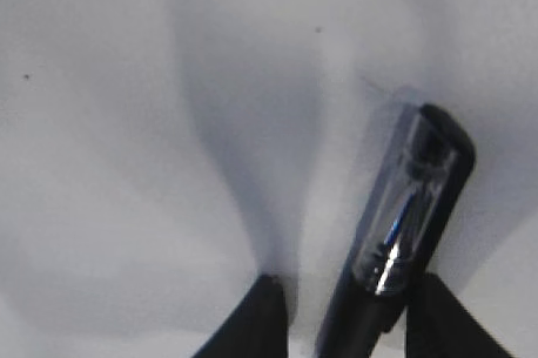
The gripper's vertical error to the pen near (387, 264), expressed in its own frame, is 0.012 m up.
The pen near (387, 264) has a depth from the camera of 0.109 m.
